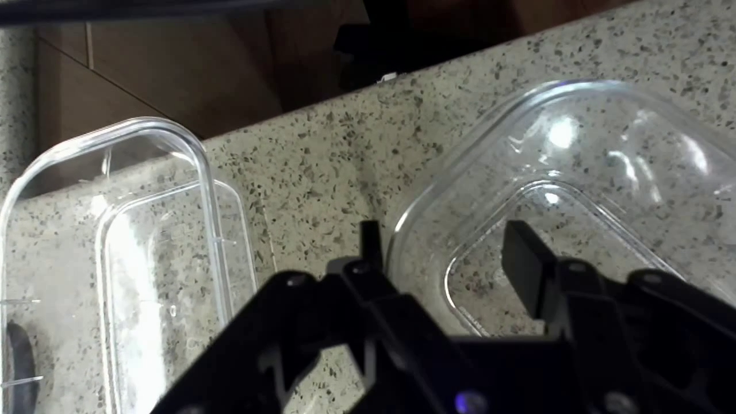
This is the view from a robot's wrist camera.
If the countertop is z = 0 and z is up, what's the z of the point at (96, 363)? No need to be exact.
around 0 millimeters
